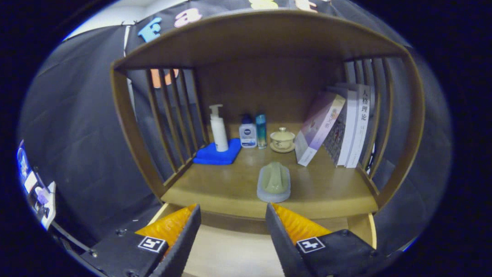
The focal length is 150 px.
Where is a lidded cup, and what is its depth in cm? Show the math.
Position in the image: (282, 139)
Edges: (270, 139), (294, 140)
Apparent span = √((294 − 270)² + (140 − 139)²) = 24 px
Real span ≈ 7.6 cm
Depth = focal length × real span ÷ apparent span = 150 × 7.6 ÷ 24 = 47.5 cm
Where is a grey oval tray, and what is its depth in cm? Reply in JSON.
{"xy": [274, 196], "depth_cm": 27.5}
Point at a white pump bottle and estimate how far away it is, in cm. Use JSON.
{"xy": [217, 128], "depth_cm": 48.8}
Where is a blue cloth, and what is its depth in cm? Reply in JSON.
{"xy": [216, 157], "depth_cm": 46.1}
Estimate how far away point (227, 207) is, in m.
0.286
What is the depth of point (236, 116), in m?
0.528
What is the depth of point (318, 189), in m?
0.287
